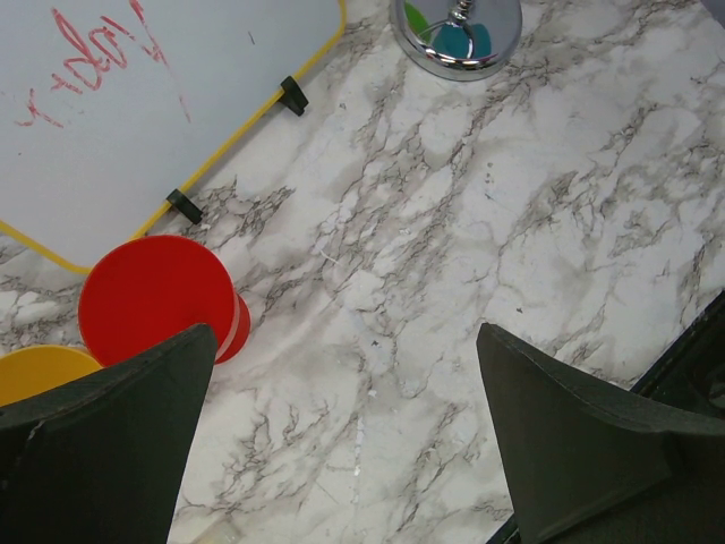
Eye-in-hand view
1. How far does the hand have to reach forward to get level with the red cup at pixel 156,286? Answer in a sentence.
Ignoring sideways offset, the red cup at pixel 156,286 is ahead of the fingertips along the approach axis by 9.7 cm.
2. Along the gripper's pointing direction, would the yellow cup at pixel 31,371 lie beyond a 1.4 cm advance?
yes
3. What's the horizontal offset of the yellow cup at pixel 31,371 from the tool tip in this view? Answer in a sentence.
The lateral move that lines the hand up with the yellow cup at pixel 31,371 is 17.5 cm to the left.
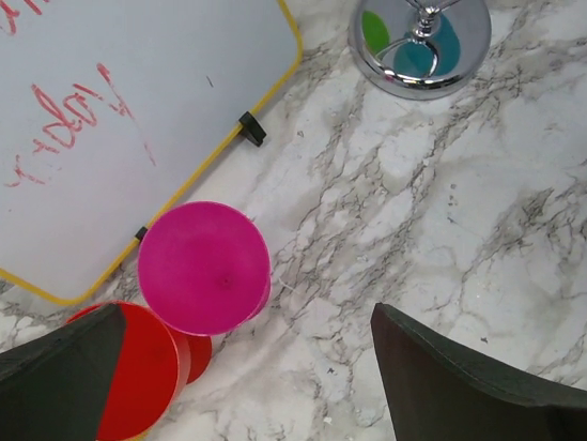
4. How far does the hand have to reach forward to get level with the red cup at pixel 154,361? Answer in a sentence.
Ignoring sideways offset, the red cup at pixel 154,361 is ahead of the fingertips along the approach axis by 6.4 cm.
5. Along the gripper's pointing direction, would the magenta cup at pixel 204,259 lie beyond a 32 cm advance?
no
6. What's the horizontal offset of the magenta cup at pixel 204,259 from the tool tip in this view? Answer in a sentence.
The lateral move that lines the hand up with the magenta cup at pixel 204,259 is 4.3 cm to the left.
